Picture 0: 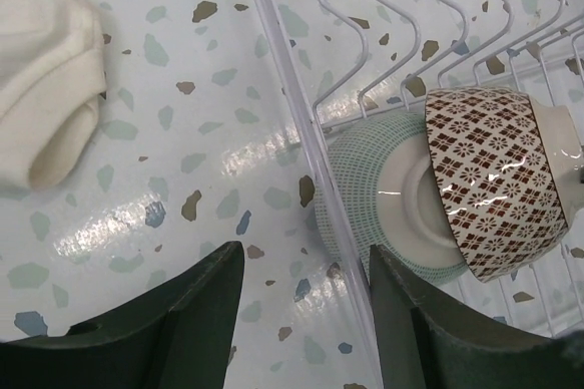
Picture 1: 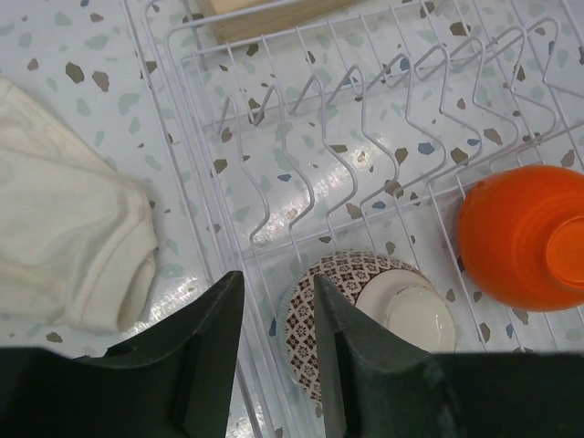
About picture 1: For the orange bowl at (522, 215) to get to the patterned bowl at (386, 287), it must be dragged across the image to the left.
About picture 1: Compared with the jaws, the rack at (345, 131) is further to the right in the image.
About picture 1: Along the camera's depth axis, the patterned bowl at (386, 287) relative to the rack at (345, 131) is closer.
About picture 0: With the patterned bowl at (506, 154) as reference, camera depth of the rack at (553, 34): farther.
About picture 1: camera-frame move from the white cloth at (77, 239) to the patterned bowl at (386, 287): 20.8 cm to the right, 2.6 cm down and 4.3 cm back
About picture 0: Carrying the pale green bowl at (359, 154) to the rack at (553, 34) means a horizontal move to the right in the frame.
